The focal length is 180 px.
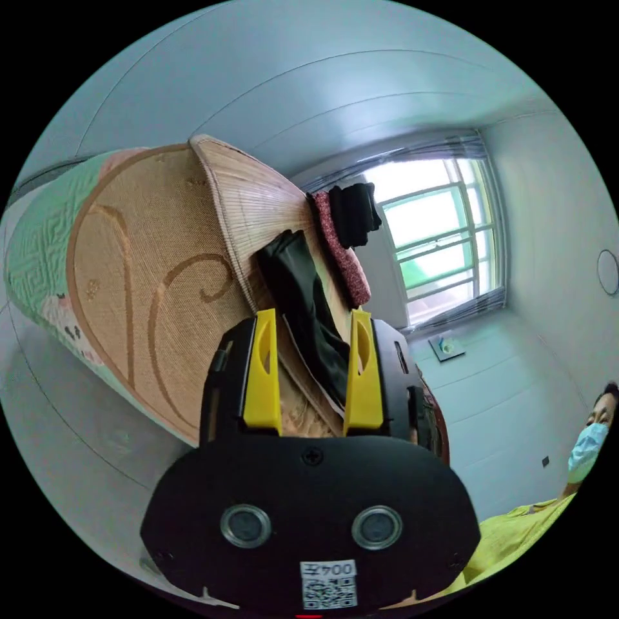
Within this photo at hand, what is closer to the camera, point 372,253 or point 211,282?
point 211,282

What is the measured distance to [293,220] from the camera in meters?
0.441

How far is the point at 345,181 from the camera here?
224.9 centimetres

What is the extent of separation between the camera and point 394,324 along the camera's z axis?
3.229 metres

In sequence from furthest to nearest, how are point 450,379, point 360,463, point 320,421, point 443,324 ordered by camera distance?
point 443,324
point 450,379
point 320,421
point 360,463

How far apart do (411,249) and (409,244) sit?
0.086 m

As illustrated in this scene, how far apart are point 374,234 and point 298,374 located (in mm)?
2840

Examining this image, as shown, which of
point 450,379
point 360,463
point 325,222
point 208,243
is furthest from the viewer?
point 450,379

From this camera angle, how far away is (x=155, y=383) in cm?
16.8

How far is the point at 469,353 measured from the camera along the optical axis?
245.9 centimetres

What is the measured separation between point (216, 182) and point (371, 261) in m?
2.953

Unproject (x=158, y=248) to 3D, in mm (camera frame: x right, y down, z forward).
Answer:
(-161, -71, 143)

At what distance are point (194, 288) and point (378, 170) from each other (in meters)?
3.218

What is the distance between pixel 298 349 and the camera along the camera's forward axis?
29.1cm

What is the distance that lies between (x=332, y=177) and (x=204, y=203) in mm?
2787

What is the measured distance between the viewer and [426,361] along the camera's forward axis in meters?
2.862

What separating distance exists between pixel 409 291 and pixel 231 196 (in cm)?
352.0

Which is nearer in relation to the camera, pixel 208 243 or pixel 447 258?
pixel 208 243

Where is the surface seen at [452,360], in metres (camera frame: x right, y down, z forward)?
(2.483, 0.792, 2.573)

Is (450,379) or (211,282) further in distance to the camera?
(450,379)

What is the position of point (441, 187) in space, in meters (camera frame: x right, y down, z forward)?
(2.126, -2.081, 2.060)

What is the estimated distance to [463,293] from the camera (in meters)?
2.964

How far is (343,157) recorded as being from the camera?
2022 mm
